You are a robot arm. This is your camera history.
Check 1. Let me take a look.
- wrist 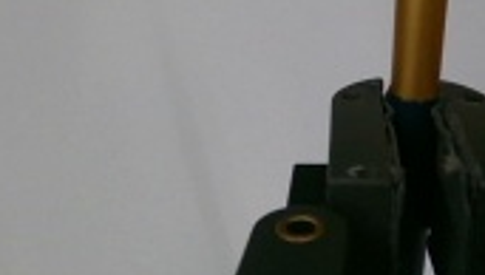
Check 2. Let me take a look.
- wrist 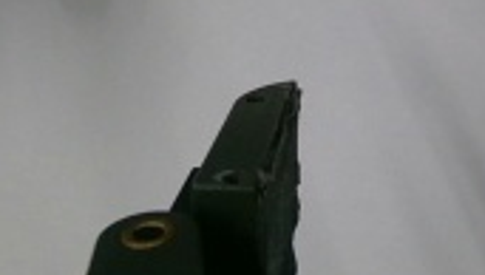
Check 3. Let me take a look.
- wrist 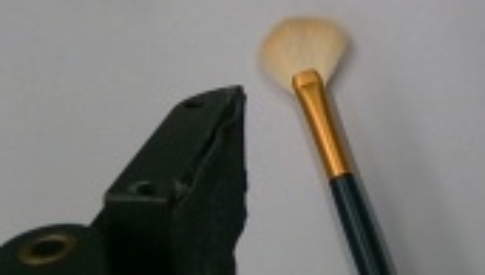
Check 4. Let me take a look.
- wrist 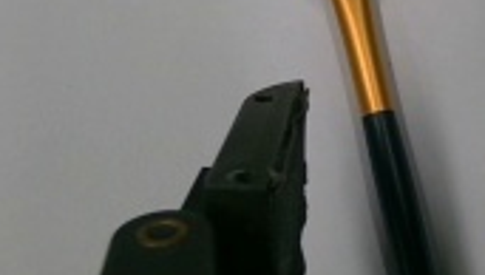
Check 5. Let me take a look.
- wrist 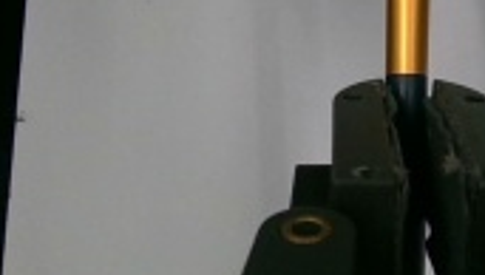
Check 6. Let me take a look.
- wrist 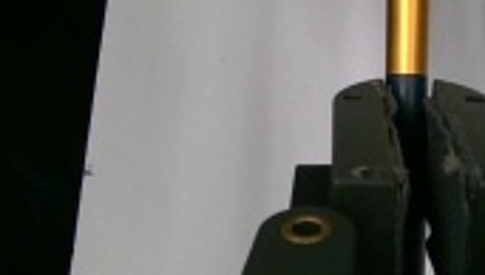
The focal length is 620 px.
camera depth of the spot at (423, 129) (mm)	86
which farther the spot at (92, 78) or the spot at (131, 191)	spot at (92, 78)
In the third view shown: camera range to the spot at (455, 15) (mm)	188
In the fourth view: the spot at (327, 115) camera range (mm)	137
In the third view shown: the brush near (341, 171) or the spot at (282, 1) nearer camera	brush near (341, 171)
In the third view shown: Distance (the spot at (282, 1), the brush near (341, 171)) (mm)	66
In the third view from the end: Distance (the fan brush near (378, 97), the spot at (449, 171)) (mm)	22
